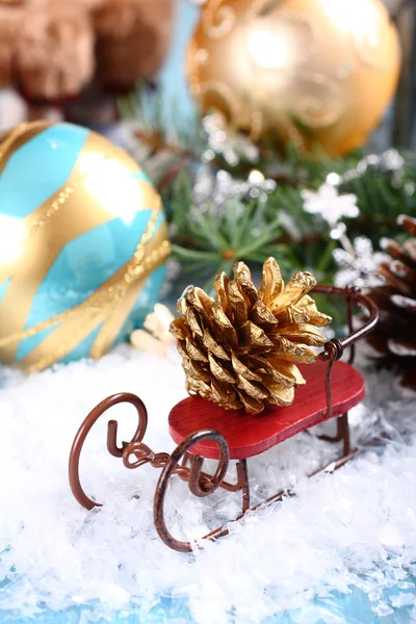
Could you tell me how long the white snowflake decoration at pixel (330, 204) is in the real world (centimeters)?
2.2
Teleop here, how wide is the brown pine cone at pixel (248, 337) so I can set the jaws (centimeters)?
4.3
